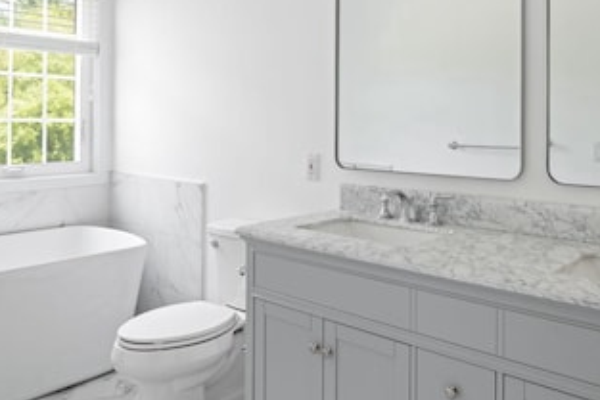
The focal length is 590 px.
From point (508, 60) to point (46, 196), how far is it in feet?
9.23

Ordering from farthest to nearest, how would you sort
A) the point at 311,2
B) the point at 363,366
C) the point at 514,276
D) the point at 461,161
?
the point at 311,2 → the point at 461,161 → the point at 363,366 → the point at 514,276

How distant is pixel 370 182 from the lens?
7.89 ft

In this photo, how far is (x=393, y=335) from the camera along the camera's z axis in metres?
1.68

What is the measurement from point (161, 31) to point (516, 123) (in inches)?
87.1

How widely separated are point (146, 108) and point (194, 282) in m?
1.08

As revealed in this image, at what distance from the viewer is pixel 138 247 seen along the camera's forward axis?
3.14 m

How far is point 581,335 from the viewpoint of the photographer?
1331mm

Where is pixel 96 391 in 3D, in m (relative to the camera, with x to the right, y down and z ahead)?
(-0.97, 0.90, 2.98)

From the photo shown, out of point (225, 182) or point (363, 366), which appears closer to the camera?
point (363, 366)

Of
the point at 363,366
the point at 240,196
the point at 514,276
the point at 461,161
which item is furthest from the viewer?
the point at 240,196

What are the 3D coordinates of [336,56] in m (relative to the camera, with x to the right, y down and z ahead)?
(0.16, -0.62, 2.46)

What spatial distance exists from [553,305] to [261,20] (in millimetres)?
1936

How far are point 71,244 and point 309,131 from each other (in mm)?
1816

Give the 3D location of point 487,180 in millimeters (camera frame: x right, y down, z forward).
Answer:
(662, -74, 2062)

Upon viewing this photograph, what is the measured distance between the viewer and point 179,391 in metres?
2.43

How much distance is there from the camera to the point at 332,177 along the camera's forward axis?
254 centimetres

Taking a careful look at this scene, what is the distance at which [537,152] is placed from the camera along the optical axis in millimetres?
1932

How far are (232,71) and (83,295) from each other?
131cm

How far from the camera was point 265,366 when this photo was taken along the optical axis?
2.06m

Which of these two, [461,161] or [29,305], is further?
[29,305]

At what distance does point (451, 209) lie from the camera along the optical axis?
7.06ft

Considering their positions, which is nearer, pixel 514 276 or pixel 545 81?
pixel 514 276
